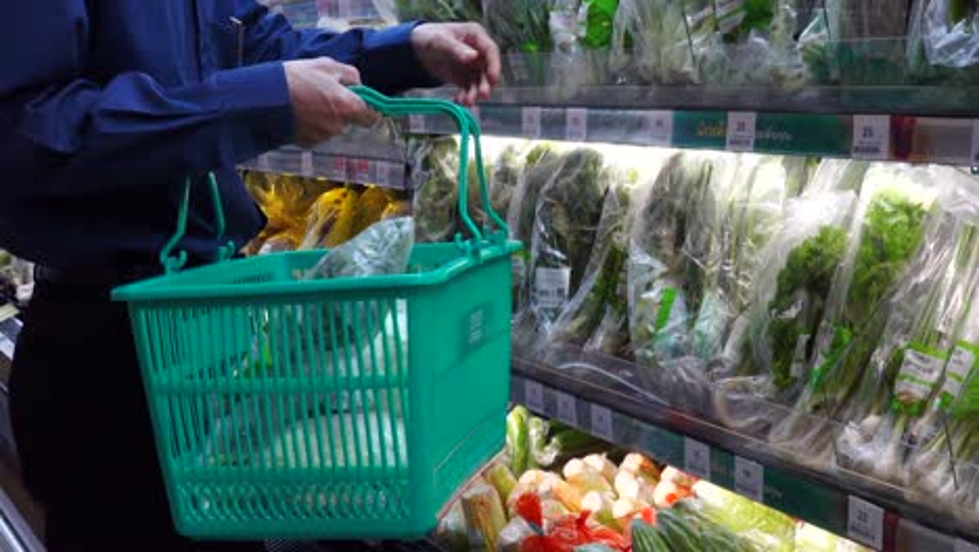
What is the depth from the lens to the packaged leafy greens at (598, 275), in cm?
195.1
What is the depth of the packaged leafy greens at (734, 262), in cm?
171.1
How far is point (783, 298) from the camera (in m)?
1.556
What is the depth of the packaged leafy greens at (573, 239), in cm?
203.9
